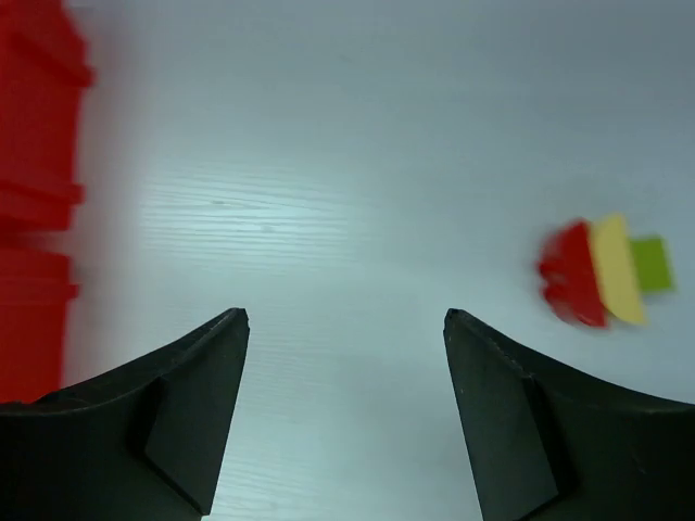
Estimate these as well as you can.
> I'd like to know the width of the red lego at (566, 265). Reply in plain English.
In reality, the red lego at (566, 265) is 1.1 inches wide.
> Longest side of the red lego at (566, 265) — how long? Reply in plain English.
The span of the red lego at (566, 265) along its longest direction is 2.0 inches.
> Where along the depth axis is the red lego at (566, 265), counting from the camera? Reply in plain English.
The red lego at (566, 265) is at a depth of 9.4 inches.
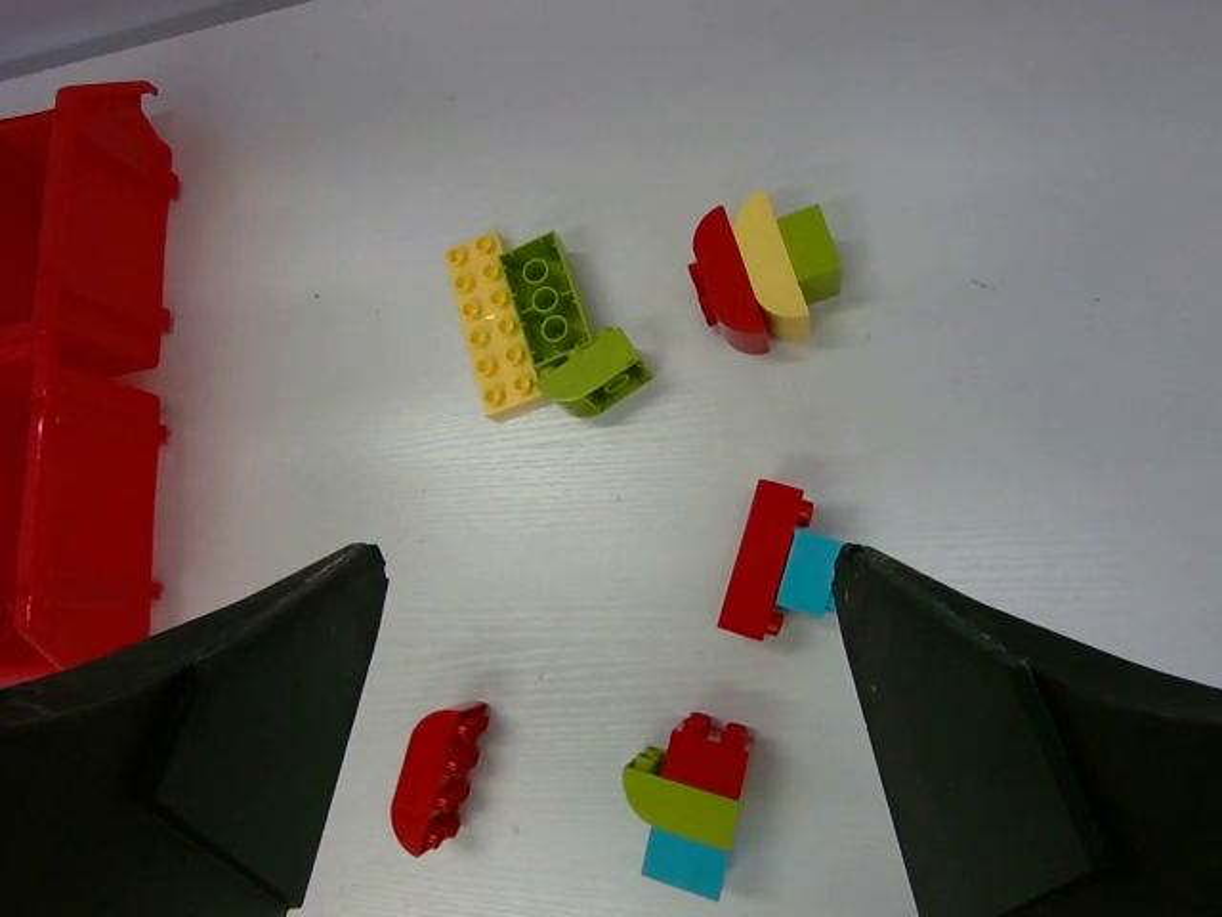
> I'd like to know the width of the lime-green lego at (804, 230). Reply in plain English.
In reality, the lime-green lego at (804, 230) is 0.8 inches wide.
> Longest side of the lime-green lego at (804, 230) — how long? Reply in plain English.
The span of the lime-green lego at (804, 230) along its longest direction is 1.6 inches.
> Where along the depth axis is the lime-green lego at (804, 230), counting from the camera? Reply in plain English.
The lime-green lego at (804, 230) is at a depth of 12.7 inches.
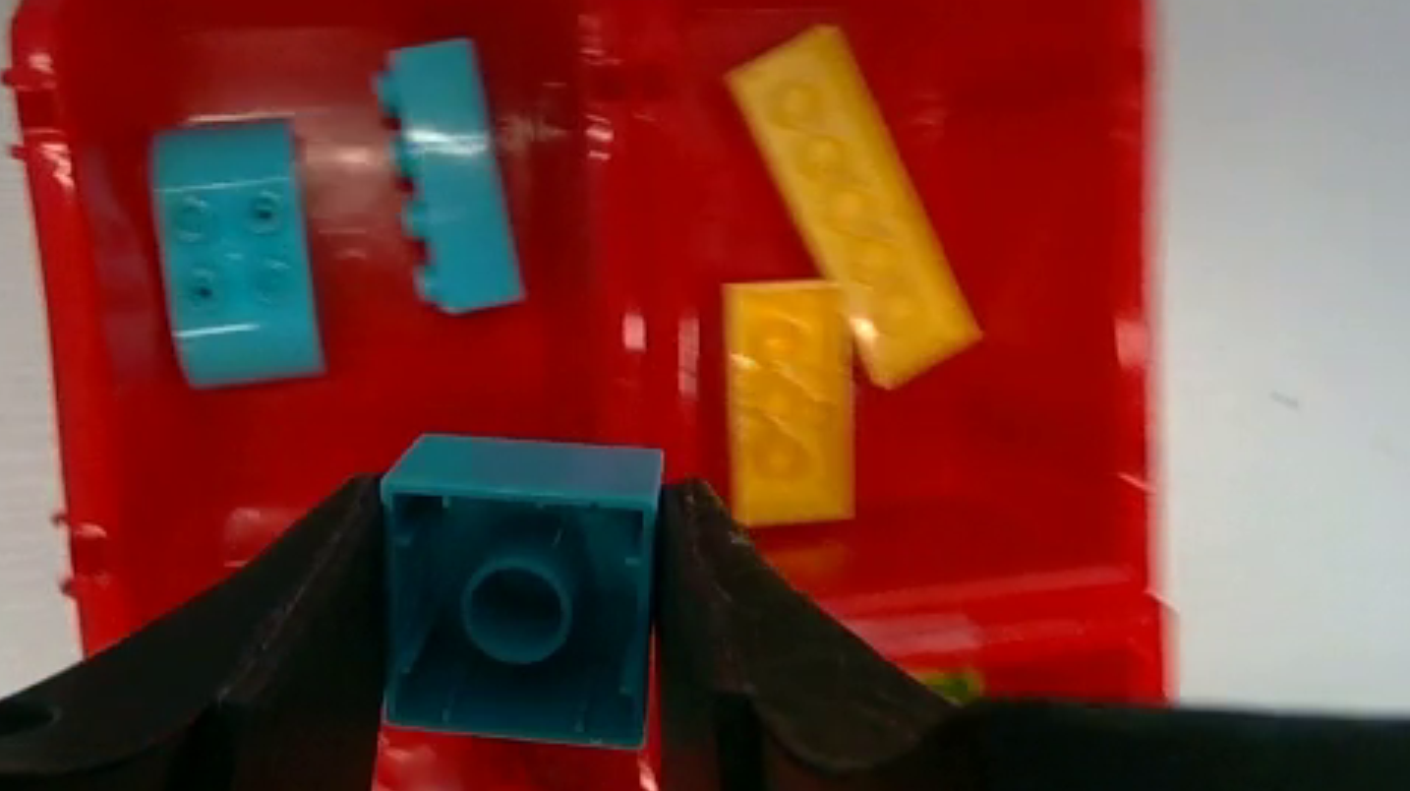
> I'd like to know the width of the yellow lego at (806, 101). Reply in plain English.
In reality, the yellow lego at (806, 101) is 1.3 inches wide.
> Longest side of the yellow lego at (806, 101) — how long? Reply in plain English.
The span of the yellow lego at (806, 101) along its longest direction is 3.7 inches.
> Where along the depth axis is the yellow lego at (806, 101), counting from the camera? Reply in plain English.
The yellow lego at (806, 101) is at a depth of 12.0 inches.
